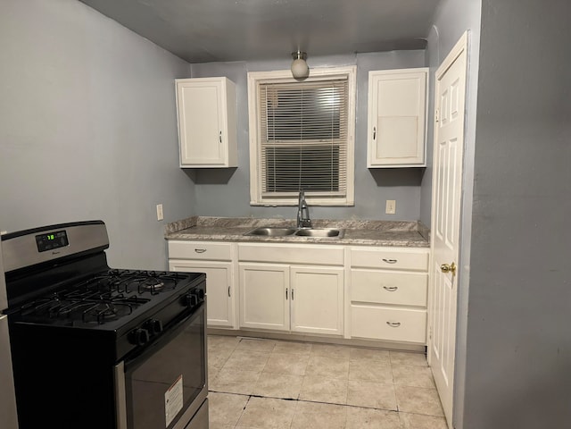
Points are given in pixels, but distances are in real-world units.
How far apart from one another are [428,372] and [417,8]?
7.54 feet

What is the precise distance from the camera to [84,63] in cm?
219

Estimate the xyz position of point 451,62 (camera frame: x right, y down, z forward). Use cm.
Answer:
(85, -77, 199)

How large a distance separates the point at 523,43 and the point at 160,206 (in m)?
2.49

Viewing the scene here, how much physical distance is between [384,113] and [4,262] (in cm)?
253

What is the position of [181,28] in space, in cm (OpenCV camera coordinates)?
(-69, -124, 261)

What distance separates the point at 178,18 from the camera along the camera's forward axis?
243cm

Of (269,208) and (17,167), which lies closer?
(17,167)

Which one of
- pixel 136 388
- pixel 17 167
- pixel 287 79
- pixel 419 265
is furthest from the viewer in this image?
pixel 287 79

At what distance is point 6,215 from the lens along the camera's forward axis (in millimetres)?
1721

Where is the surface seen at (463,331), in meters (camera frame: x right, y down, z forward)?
(0.80, 0.52, 1.76)

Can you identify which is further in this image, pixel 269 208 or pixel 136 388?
pixel 269 208

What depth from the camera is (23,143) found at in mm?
1800

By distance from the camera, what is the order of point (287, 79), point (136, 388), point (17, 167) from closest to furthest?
point (136, 388) → point (17, 167) → point (287, 79)

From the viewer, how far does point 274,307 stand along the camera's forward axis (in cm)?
304

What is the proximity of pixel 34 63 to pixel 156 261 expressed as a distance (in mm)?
1565

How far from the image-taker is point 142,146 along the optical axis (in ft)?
9.12

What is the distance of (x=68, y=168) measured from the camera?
81.7 inches

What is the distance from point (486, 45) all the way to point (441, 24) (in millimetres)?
929

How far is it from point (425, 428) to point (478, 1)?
2035 mm

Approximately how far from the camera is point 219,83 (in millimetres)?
3186

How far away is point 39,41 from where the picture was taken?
189 centimetres

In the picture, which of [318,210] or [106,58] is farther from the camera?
[318,210]
